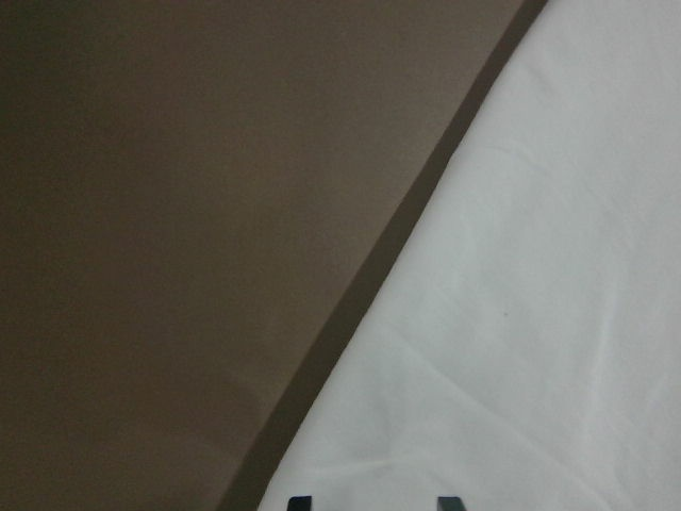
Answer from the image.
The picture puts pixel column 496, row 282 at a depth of 0.217 m.
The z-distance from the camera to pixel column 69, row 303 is 0.157 m.
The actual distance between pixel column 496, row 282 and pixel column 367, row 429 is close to 0.084 m.
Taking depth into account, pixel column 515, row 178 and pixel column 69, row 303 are 0.184 m apart.
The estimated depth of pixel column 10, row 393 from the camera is 0.151 m.
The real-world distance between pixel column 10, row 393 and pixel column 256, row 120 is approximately 0.119 m.
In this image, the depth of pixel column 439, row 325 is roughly 0.206 m.
